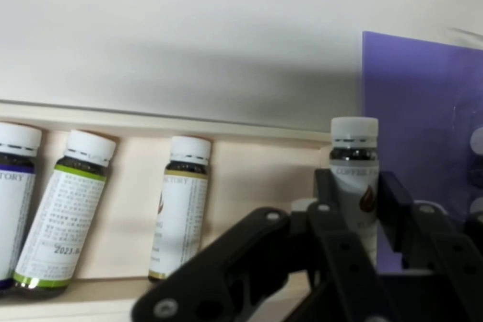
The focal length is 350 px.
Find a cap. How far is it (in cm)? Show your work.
Position in the image: (10, 138)
Edges: (9, 153), (14, 124)
Apparent span = √((14 - 9)² + (153 - 124)²) = 29 px
Real span ≈ 1.4 cm
Depth = focal length × real span / apparent span = 350 × 1.4 / 29 = 16.9 cm
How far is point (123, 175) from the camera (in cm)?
19.8
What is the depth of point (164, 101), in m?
0.210
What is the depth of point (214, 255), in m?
0.100
